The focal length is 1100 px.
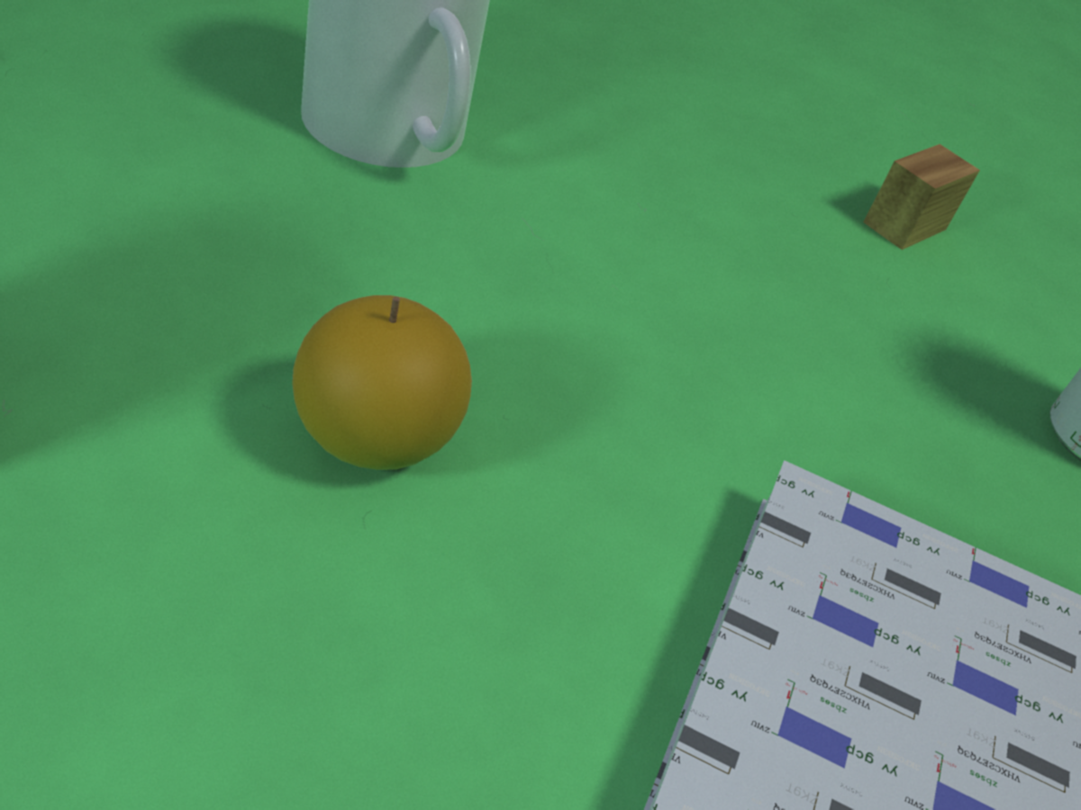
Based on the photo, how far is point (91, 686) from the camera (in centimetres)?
33.4

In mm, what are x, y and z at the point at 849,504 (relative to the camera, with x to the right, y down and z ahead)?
(119, 39, 425)

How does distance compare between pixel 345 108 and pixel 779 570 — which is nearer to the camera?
pixel 779 570

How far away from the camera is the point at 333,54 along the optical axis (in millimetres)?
533

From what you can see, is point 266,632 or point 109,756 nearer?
point 109,756

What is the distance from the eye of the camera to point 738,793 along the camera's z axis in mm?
327

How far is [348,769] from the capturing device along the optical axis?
33.2cm

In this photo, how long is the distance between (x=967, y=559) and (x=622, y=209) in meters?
0.262

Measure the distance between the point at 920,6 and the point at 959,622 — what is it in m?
0.661

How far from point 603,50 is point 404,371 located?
16.10 inches

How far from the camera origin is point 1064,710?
375 mm

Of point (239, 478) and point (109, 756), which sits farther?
point (239, 478)

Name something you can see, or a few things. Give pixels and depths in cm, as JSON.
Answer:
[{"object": "mug", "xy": [391, 76], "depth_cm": 53.1}]

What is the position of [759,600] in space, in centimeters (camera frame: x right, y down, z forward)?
(7.6, 6.8, 38.1)

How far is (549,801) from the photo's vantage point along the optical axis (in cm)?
33.9

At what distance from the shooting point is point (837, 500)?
0.425m

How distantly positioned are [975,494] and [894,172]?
0.207 m

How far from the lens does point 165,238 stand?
48.9 centimetres
